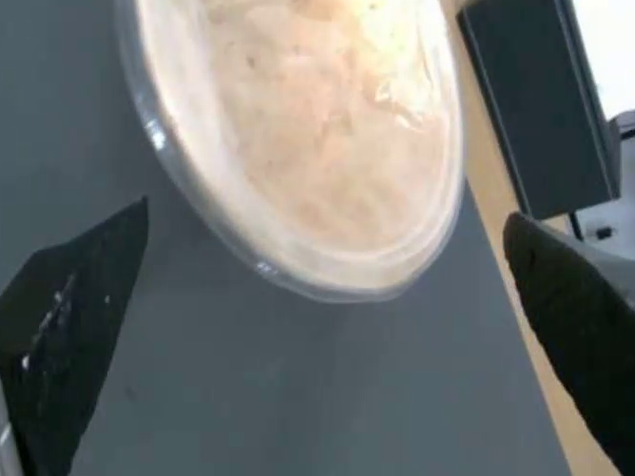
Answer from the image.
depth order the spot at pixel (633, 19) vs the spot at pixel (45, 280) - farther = spot at pixel (633, 19)
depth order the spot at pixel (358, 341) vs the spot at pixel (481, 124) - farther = spot at pixel (481, 124)
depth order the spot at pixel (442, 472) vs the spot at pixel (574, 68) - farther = spot at pixel (574, 68)
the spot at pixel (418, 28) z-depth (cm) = 26.9
